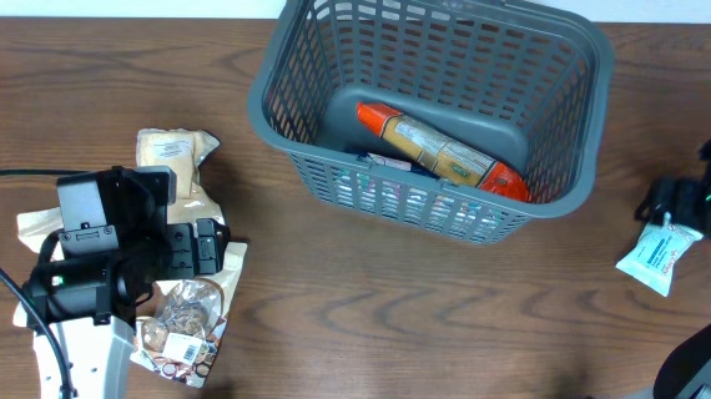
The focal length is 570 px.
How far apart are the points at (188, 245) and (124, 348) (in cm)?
18.7
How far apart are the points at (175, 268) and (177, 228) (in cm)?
4.6
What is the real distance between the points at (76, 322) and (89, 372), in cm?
4.2
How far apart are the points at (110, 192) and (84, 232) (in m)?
0.044
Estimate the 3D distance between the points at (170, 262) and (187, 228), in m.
0.043
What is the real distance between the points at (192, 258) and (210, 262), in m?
0.026
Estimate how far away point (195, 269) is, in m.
0.649
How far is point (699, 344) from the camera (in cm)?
47.2
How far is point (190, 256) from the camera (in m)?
0.643
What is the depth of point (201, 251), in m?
0.662
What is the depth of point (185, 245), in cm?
64.1
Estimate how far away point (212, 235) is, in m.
0.665
